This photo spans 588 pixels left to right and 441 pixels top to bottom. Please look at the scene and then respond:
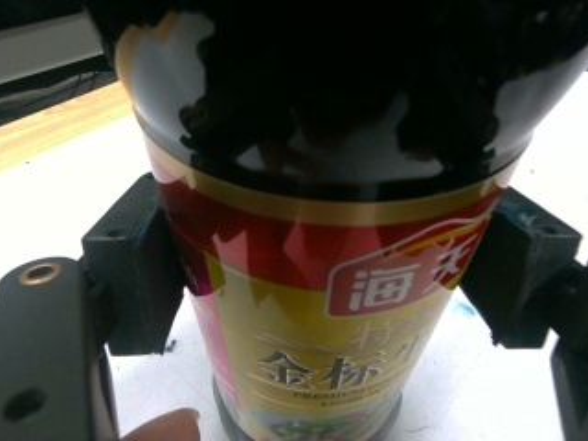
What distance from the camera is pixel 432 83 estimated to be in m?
0.041

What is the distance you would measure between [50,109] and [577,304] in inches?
13.92

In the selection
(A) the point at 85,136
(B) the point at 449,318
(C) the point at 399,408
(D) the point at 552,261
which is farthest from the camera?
(A) the point at 85,136

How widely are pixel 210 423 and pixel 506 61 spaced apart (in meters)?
0.148

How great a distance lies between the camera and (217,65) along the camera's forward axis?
4.3cm

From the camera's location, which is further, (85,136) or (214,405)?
(85,136)

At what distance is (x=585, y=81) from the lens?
286 mm

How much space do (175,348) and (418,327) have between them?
122mm

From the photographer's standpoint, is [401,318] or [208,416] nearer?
[401,318]

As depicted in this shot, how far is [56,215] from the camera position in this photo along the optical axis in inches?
8.90

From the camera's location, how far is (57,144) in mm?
275

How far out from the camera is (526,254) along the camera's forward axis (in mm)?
73

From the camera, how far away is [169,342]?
169mm

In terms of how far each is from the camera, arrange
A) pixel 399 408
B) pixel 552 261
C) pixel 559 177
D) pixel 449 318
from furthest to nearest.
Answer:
pixel 559 177
pixel 449 318
pixel 399 408
pixel 552 261

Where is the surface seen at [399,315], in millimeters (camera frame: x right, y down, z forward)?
(18, 17, 69)

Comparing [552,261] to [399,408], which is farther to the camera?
[399,408]

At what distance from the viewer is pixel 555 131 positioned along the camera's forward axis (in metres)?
0.250

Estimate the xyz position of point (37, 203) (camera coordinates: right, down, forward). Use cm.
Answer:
(-15.3, -1.0, 23.5)

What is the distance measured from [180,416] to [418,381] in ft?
0.300

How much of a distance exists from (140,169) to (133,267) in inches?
7.60

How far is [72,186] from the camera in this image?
24.3 cm

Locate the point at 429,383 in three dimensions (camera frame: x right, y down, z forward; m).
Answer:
(0.052, 0.063, 0.152)

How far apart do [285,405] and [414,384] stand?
0.081m
